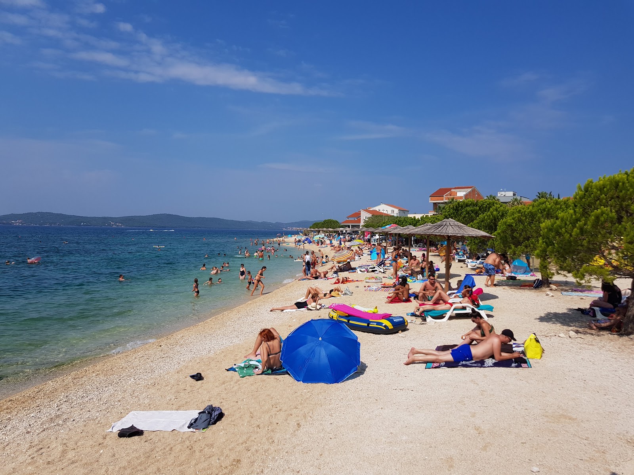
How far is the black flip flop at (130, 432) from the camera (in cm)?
477.7
